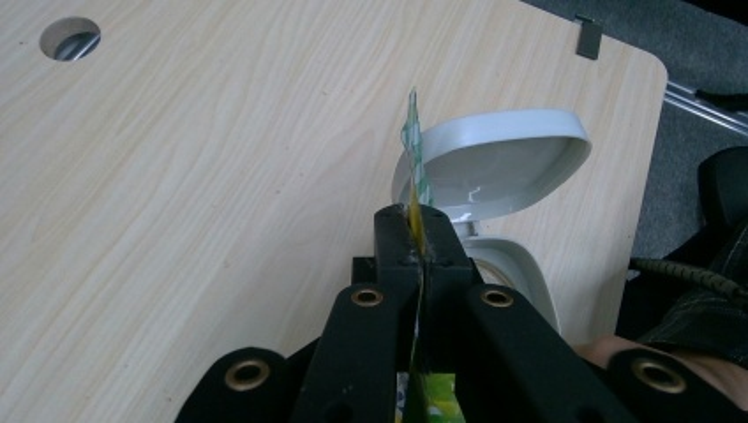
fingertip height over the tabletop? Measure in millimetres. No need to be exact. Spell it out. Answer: one hundred seventy-nine millimetres
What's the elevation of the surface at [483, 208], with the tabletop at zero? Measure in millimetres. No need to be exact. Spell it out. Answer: one hundred nine millimetres
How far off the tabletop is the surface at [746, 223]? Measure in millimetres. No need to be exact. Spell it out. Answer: twenty-seven millimetres
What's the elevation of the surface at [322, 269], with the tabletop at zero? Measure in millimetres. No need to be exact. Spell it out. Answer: zero millimetres
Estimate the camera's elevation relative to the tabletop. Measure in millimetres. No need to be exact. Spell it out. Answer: two hundred eighty-seven millimetres
